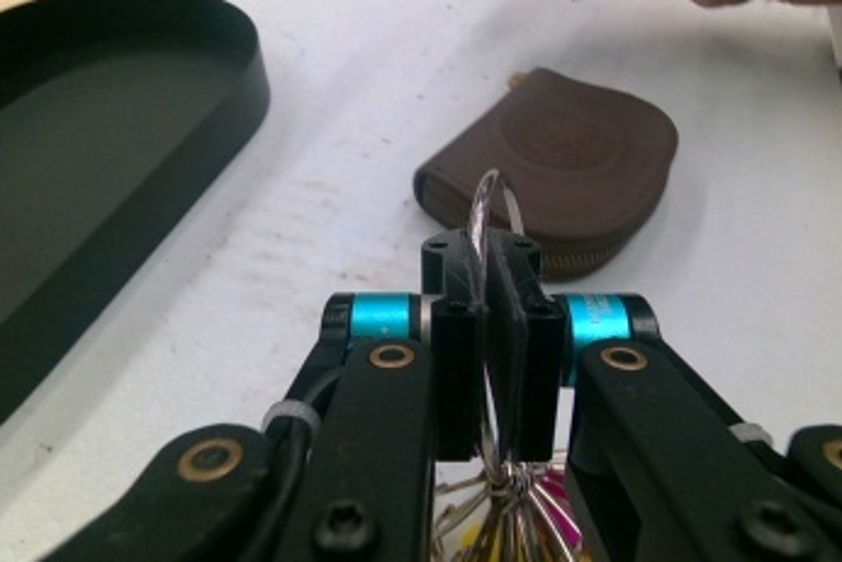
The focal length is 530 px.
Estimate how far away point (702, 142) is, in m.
0.271
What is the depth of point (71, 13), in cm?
29.5
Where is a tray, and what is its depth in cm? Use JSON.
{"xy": [91, 100], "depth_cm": 28.3}
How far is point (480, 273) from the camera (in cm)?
10.4
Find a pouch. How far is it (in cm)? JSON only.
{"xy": [580, 142], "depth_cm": 22.3}
